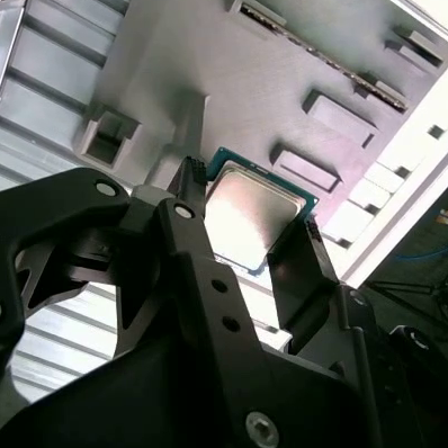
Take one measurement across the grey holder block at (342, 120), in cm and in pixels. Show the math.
True size ≈ 5.8 cm
Endpoints: (307, 98), (370, 138)
Apparent size = √((370 − 307)² + (138 − 98)²) = 75 px
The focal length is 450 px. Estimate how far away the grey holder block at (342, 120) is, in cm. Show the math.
Distance = focal length × true size / apparent size = 450 × 5.8 / 75 = 34.8 cm
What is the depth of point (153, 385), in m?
0.07
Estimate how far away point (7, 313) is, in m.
0.07
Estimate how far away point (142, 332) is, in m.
0.10
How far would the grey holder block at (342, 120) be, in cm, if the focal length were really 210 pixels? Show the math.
Distance = focal length × true size / apparent size = 210 × 5.8 / 75 = 16.2 cm
